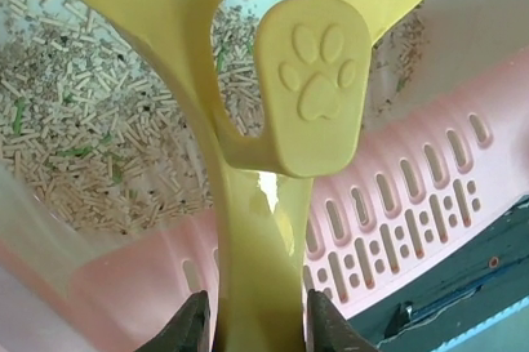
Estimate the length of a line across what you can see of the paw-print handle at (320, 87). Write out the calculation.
Actual span ≈ 2.0 cm
Edges: (258, 77), (364, 95)
Span in pixels = √((364 − 258)² + (95 − 77)²) = 108 px
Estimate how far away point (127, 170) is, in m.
0.241
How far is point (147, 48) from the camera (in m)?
0.091
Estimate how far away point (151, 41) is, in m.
0.091
